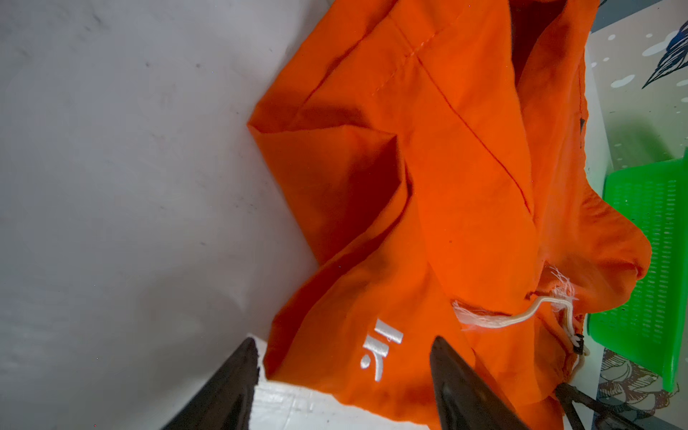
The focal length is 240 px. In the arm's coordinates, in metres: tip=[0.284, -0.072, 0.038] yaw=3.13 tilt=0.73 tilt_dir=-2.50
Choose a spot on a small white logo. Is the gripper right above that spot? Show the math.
Small white logo: at (373, 345)
Where the gripper would land: (330, 341)
Error right in the image ≈ 0.031 m
Error up in the image ≈ -0.016 m
Image right, in the arm's axes = (cos(yaw), sin(yaw)) = (cos(3.13), sin(3.13)) = (-1.000, 0.012)
Image up, in the arm's axes = (-sin(yaw), cos(yaw)) = (-0.012, -1.000)
Move = error right × image right + error up × image up = 0.031 × (-1.000, 0.012) + (-0.016) × (-0.012, -1.000) = (-0.031, 0.016) m
Target = tip + move = (0.284, -0.072) + (-0.031, 0.016) = (0.253, -0.056) m
Length of the move = √((-0.031)² + 0.016²) = 0.035 m
Lined up (within 0.02 m)? 0.035 ≥ 0.02, so no
